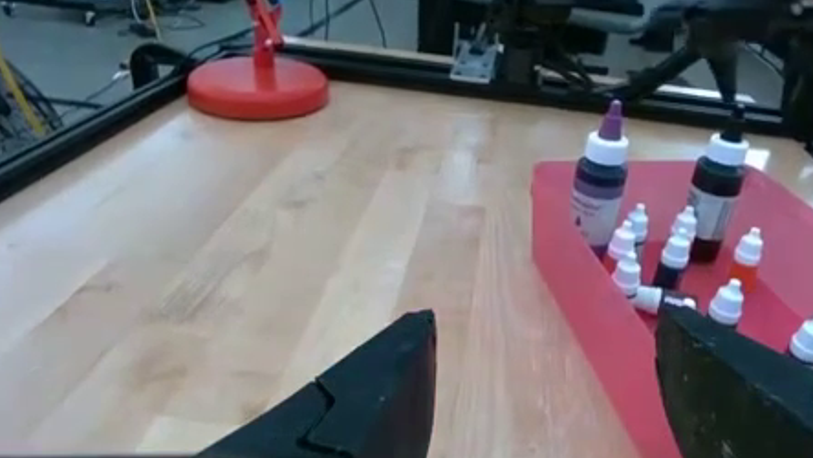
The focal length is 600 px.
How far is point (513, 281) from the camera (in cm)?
41.8
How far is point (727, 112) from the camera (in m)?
0.751
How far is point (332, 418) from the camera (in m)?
0.065
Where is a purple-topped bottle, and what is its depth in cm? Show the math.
Location: (601, 169)
Edge pixels: (575, 172), (626, 181)
Span in the image = √((626 − 575)² + (181 − 172)²) = 52 px
Actual span ≈ 3.4 cm
Distance from the camera = focal length × actual span ÷ span in the image = 600 × 3.4 ÷ 52 = 39.2 cm
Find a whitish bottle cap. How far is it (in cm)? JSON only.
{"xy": [808, 341], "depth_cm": 29.5}
